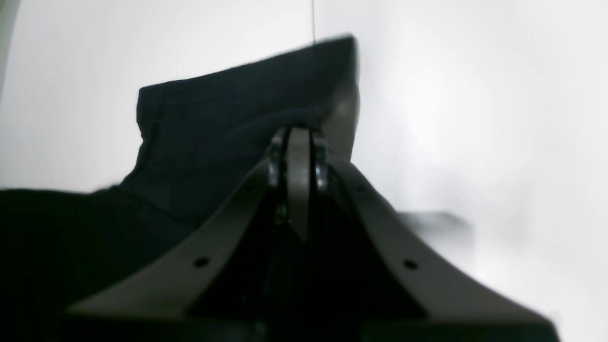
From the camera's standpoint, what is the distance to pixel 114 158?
0.232 metres

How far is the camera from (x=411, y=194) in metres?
0.147

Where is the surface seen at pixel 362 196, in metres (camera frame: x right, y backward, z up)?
(0.018, -0.081, -0.008)

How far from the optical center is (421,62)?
149 millimetres

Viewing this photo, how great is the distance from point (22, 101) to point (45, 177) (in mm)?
104

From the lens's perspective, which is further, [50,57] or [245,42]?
[50,57]

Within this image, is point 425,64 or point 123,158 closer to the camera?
point 425,64

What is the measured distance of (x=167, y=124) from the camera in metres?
0.194

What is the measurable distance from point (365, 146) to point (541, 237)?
97 mm

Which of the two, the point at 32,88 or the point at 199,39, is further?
the point at 32,88

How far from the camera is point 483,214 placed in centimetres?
13.4

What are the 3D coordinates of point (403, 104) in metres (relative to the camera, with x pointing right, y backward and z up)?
(0.057, -0.151, 0.039)

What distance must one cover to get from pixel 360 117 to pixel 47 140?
327mm

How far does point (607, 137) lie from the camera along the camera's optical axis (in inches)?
4.66

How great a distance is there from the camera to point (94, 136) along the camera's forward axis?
245mm

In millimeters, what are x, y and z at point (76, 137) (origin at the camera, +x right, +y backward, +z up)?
(-226, -255, 34)

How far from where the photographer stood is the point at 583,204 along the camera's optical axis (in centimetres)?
12.0

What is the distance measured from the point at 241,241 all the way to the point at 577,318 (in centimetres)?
16.1

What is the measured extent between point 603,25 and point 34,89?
475 millimetres

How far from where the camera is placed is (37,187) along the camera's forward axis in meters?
0.274

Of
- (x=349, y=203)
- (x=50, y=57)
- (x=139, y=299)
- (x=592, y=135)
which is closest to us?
(x=139, y=299)

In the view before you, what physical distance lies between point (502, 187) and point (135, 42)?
0.977 feet

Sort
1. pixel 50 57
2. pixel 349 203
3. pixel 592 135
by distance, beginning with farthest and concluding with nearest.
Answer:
pixel 50 57 > pixel 592 135 > pixel 349 203
